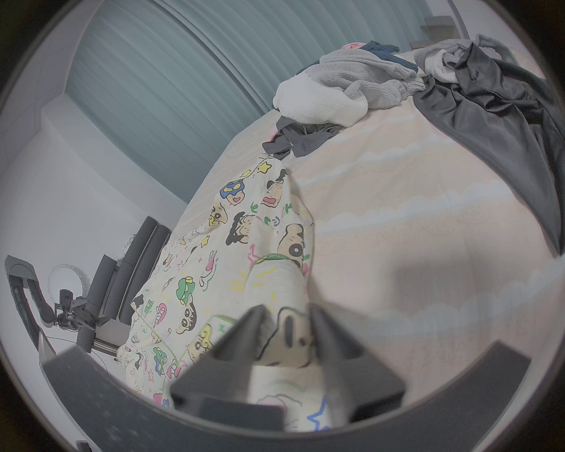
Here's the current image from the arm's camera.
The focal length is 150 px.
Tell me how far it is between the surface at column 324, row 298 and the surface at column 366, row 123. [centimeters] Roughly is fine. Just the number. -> 24
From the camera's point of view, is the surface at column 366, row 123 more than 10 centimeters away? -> Yes.
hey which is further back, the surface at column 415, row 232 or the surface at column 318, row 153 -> surface at column 318, row 153
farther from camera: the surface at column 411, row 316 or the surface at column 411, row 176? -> surface at column 411, row 176
